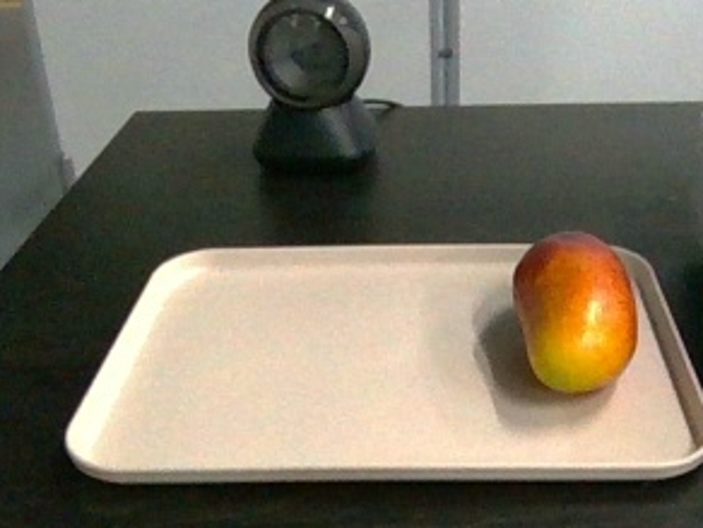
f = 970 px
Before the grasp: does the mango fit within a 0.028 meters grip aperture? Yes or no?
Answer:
no
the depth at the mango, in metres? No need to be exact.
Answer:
Close to 0.46 meters.
